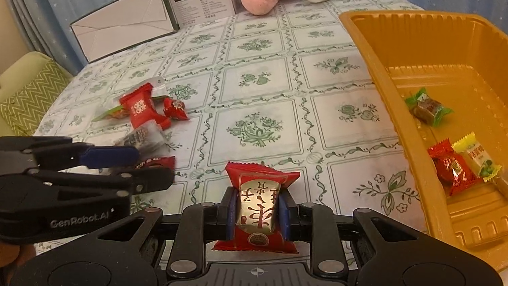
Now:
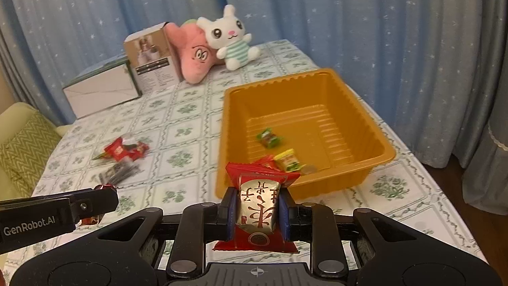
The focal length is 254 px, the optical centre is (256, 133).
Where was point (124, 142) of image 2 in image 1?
[148, 92]
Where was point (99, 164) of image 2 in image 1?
[105, 127]
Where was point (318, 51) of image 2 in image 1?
hidden
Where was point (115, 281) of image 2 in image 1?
on the gripper
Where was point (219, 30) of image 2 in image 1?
out of view
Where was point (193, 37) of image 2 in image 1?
out of view
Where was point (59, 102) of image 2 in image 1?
[77, 49]
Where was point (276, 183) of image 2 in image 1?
on the gripper
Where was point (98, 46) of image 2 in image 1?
out of view
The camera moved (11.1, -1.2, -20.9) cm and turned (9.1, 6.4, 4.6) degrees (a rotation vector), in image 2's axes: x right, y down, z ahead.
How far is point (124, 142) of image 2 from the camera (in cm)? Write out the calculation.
In image 1: (148, 92)
Lens distortion: too large to triangulate
Depth by eye ≈ 49.9 cm
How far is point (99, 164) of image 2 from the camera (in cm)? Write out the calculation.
In image 1: (105, 127)
Lens distortion: too large to triangulate
Depth by eye ≈ 48.0 cm
